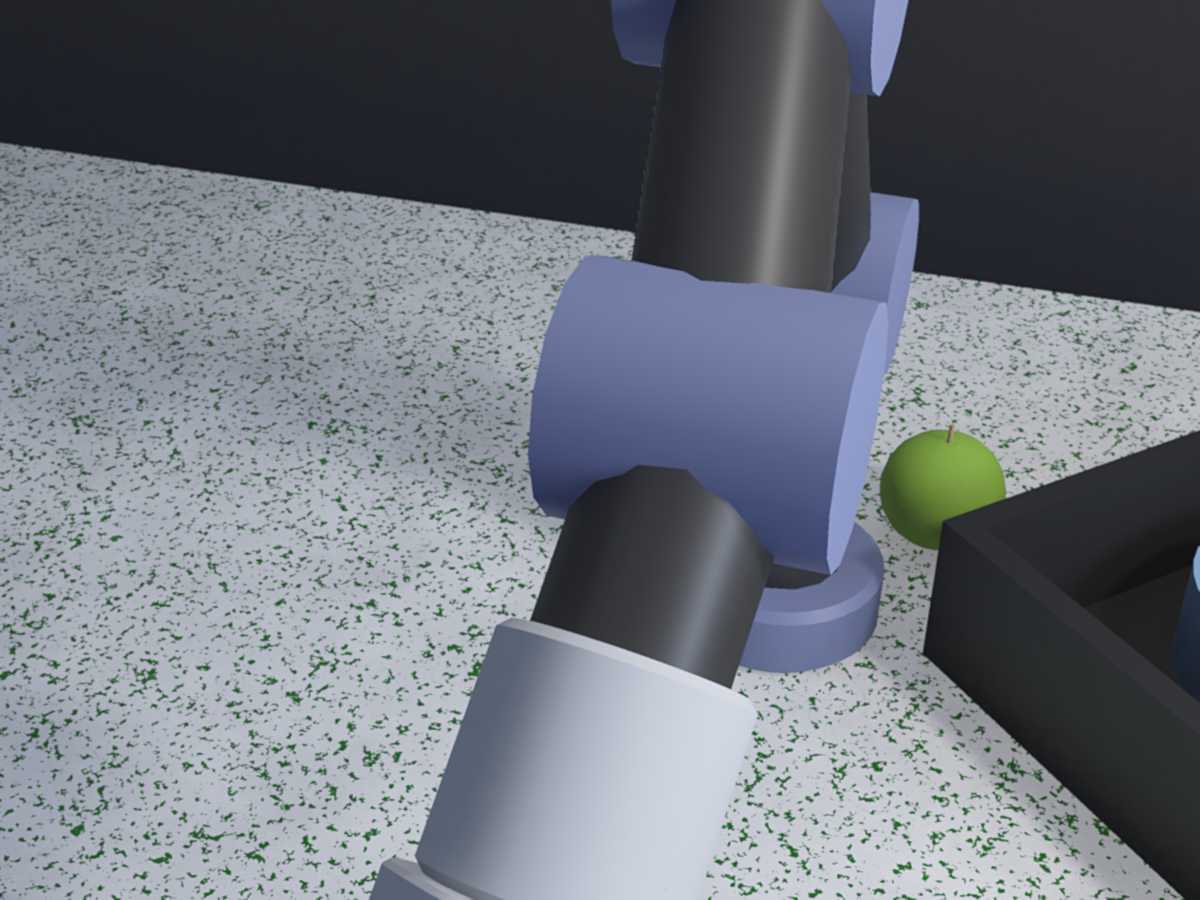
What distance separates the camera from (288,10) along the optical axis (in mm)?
1253

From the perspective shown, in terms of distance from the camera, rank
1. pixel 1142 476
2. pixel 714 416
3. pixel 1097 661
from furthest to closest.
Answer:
pixel 1142 476 → pixel 1097 661 → pixel 714 416

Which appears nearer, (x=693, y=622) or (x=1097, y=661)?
(x=693, y=622)

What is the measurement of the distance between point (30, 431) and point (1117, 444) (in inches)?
23.17

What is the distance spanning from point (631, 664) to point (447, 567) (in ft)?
1.38

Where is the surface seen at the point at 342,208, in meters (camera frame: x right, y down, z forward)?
(-0.175, -0.164, 1.139)

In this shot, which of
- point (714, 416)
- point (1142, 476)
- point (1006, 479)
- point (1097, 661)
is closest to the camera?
point (714, 416)

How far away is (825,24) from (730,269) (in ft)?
0.30

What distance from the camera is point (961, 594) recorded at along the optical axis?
28.41 inches

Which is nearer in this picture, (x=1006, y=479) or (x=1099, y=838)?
(x=1099, y=838)

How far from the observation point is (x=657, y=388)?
1.367ft

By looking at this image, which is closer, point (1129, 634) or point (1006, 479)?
point (1129, 634)

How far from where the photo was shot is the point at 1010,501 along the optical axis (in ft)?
2.40

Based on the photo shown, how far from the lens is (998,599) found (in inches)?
27.52

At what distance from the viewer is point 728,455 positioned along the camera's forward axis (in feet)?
1.35

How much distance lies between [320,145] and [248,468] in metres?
0.49

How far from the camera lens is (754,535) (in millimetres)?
423

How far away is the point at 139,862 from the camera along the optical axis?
658 mm

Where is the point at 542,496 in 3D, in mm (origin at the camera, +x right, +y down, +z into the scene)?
(-15, 12, 440)

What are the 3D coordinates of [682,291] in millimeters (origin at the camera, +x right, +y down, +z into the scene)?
(21, -41, 430)

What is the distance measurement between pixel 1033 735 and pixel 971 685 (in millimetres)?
40

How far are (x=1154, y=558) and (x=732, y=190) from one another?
0.43 m

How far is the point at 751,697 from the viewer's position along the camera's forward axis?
2.427ft
